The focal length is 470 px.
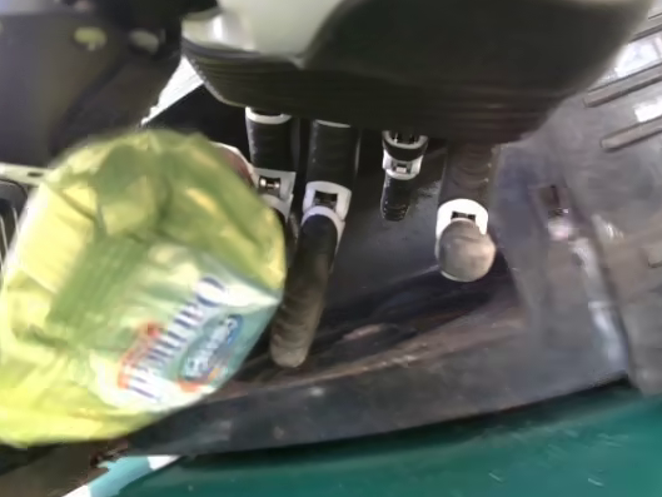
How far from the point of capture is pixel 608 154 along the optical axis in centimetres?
14.5

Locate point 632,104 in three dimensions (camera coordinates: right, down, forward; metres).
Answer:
(0.106, -0.052, 0.140)

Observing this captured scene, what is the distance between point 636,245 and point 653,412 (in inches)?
2.57

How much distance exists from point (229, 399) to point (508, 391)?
16.0 centimetres

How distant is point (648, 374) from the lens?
14.3 cm

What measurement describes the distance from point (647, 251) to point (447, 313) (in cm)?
9.3

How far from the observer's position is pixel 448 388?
0.208 metres

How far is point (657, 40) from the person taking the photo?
0.132 metres

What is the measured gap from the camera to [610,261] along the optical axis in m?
0.148

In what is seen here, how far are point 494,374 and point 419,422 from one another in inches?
1.77

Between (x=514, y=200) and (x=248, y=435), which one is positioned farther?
(x=248, y=435)

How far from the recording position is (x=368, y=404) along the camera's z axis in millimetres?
228

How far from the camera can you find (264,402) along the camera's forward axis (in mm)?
256

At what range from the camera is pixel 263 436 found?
0.259 meters

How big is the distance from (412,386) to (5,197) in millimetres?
311

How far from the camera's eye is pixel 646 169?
0.139m

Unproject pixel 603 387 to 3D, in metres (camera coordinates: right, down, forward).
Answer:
(0.116, 0.061, 0.175)

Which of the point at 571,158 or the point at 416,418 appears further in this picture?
the point at 416,418

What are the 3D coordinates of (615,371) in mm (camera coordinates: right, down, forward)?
(117, 52, 168)

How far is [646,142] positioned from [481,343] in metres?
0.111
